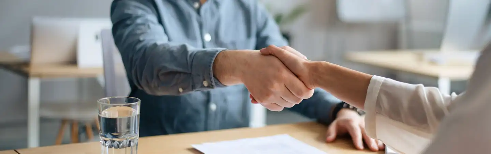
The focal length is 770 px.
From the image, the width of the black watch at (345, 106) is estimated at 37 millimeters.
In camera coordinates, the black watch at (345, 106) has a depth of 1511 millimeters.
